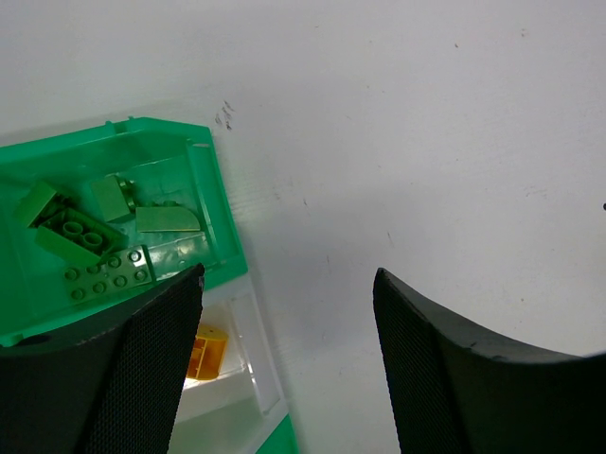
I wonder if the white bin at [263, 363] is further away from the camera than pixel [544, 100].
No.
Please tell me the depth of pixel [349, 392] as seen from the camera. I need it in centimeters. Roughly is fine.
35 centimeters.
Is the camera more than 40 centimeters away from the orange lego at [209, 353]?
No.
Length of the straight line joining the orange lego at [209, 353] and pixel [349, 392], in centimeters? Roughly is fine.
14 centimeters.
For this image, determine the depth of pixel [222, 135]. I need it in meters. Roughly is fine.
0.32 meters.
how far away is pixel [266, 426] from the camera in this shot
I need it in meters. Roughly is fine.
0.28 meters.
